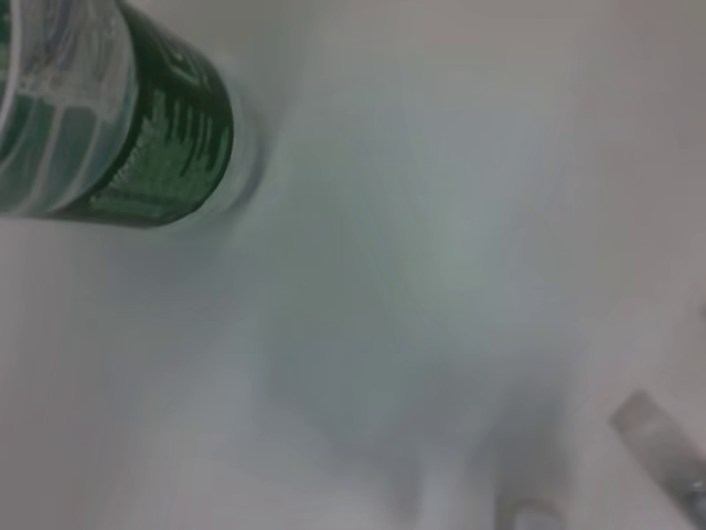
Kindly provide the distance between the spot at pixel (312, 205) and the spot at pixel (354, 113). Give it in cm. 3.3
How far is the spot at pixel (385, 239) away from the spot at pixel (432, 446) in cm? 6.7
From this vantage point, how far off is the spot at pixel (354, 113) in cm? 21.6
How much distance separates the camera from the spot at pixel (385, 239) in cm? 21.4
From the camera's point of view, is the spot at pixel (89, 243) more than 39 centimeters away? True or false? False.
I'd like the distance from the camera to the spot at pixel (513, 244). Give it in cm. 20.6
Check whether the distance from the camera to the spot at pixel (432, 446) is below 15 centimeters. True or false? False.
